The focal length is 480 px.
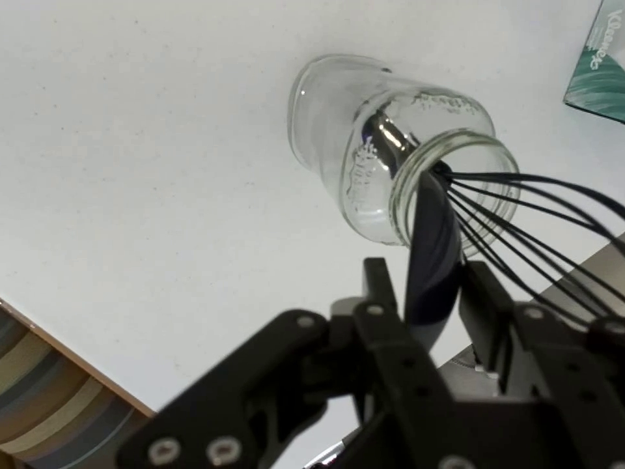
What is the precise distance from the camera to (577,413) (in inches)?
3.12

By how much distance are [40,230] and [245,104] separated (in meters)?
0.161

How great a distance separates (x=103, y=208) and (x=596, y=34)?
420 millimetres

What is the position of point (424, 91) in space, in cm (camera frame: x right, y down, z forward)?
(6.2, -7.9, 26.2)

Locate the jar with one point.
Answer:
(329, 110)

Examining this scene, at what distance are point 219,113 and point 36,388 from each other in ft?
1.006

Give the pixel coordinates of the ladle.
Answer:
(432, 244)

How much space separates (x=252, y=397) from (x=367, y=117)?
7.88 inches

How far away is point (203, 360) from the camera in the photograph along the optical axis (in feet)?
1.399

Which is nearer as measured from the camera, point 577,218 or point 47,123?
point 47,123

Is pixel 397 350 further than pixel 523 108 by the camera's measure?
No

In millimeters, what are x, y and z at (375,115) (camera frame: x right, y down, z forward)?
(35, -65, 261)

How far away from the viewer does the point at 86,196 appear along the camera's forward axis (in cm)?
33.1

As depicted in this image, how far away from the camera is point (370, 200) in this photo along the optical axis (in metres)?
0.266

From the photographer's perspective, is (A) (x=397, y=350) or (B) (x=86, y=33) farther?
(B) (x=86, y=33)

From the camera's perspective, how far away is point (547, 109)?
1.420ft

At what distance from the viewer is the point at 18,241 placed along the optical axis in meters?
0.329

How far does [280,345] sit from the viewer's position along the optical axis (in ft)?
0.360

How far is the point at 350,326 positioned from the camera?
0.127 meters
